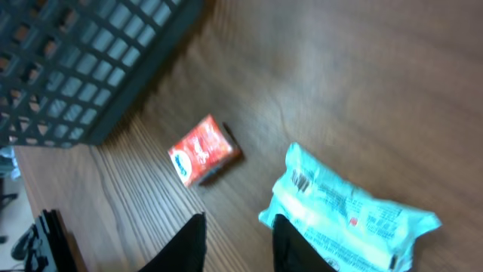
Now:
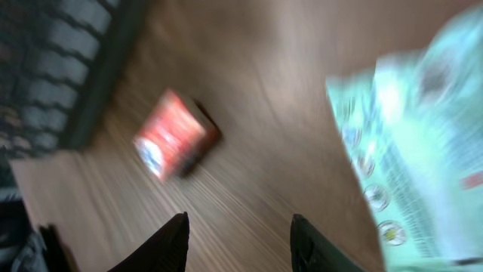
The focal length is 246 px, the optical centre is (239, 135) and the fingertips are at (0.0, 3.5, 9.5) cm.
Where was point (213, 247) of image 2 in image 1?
[223, 248]
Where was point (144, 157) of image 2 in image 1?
[175, 164]
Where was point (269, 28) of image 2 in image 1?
[294, 74]
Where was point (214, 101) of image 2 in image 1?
[240, 127]
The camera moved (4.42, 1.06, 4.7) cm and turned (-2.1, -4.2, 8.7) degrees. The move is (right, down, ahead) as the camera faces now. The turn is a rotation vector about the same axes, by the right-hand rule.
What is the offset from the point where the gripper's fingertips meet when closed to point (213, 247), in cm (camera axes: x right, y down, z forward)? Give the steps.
Match in image 1: (223, 248)
Lens distortion: small
Corrected for the turn = (223, 248) rotated by (2.1, 4.2, -8.7) degrees = (257, 237)
Shift in x = 257 − 213 = 44 px
Pixels from centre = 257 − 239 = 18 px
Depth = (focal length × move right − pixels from centre × move ahead) / shift = (246 × 4.42 − 18 × 4.7) / 44 = (1087.32 − 84.6) / 44 = 1002.72 / 44 = 22.8 cm
Right of the camera = (x − centre x) × depth / focal length = (213 − 239) × 22.8 / 246 = -2.4 cm
Down from the camera = (y − centre y) × depth / focal length = (247 − 135) × 22.8 / 246 = 10.4 cm
Offset = (right, down, depth) − fingertips = (-2.4, 10.4, 22.8) − (0.0, 3.5, 9.5) = (-2.4, 6.9, 13.3) cm
Would the fingertips close on that exact spot? no
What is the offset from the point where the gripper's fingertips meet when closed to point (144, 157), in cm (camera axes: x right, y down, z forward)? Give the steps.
Match in image 1: (175, 164)
Lens distortion: small
Corrected for the turn = (175, 164) rotated by (2.1, 4.2, -8.7) degrees = (198, 162)
Shift in x = 198 − 144 = 54 px
Pixels from centre = 198 − 239 = -41 px
Depth = (focal length × move right − pixels from centre × move ahead) / shift = (246 × 4.42 − (-41) × 4.7) / 54 = (1087.32 − (-192.7)) / 54 = 1280.02 / 54 = 23.7 cm
Right of the camera = (x − centre x) × depth / focal length = (144 − 239) × 23.7 / 246 = -9.2 cm
Down from the camera = (y − centre y) × depth / focal length = (157 − 135) × 23.7 / 246 = 2.1 cm
Offset = (right, down, depth) − fingertips = (-9.2, 2.1, 23.7) − (0.0, 3.5, 9.5) = (-9.2, -1.4, 14.2) cm
Would the fingertips close on that exact spot? no
